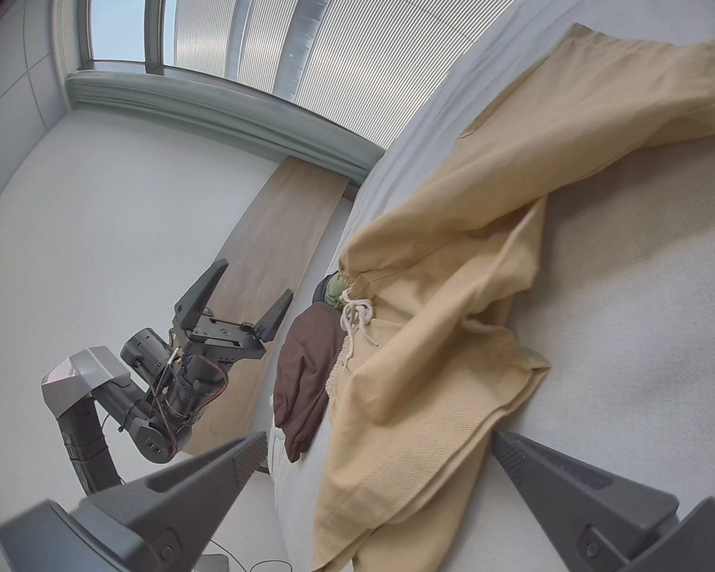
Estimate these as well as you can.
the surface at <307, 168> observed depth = 131.4cm
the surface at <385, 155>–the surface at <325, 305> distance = 87.5cm
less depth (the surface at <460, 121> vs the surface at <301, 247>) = the surface at <460, 121>
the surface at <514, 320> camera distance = 11.8cm
